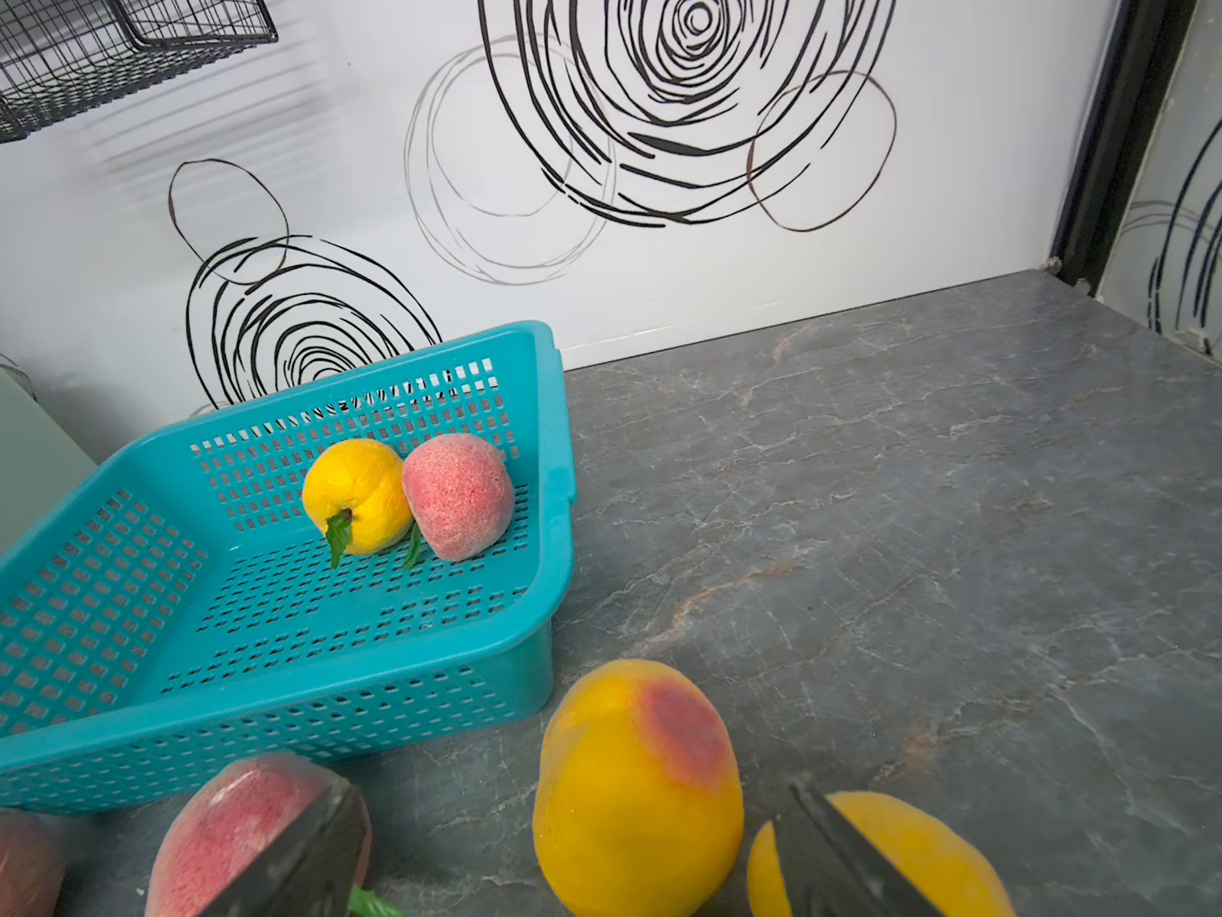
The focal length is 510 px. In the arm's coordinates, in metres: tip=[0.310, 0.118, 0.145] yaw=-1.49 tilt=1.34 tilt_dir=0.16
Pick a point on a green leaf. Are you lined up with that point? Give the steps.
Green leaf: at (338, 526)
Going straight down, the gripper lands at: (667, 881)
Gap right in the image ≈ -0.203 m
Gap up in the image ≈ 0.198 m
Image right, in the arm's axes = (cos(yaw), sin(yaw)) = (cos(-1.49), sin(-1.49)) = (0.081, -0.997)
Image up, in the arm's axes = (-sin(yaw), cos(yaw)) = (0.997, 0.081)
Move = gap right · image right + gap up · image up = -0.203 · (0.081, -0.997) + 0.198 · (0.997, 0.081) = (0.181, 0.218) m
Target = tip + move = (0.310, 0.118) + (0.181, 0.218) = (0.491, 0.336) m
Distance to move = √(0.181² + 0.218²) = 0.283 m
Lined up (within 0.02 m)? 0.283 ≥ 0.02, so no
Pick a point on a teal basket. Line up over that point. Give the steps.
Teal basket: at (166, 641)
Going straight down, the gripper lands at: (667, 881)
Gap right in the image ≈ -0.348 m
Gap up in the image ≈ 0.158 m
Image right, in the arm's axes = (cos(yaw), sin(yaw)) = (cos(-1.49), sin(-1.49)) = (0.081, -0.997)
Image up, in the arm's axes = (-sin(yaw), cos(yaw)) = (0.997, 0.081)
Move = gap right · image right + gap up · image up = -0.348 · (0.081, -0.997) + 0.158 · (0.997, 0.081) = (0.129, 0.360) m
Target = tip + move = (0.310, 0.118) + (0.129, 0.360) = (0.439, 0.478) m
Distance to move = √(0.129² + 0.360²) = 0.382 m
Lined up before moving (within 0.02 m)? 0.382 ≥ 0.02, so no
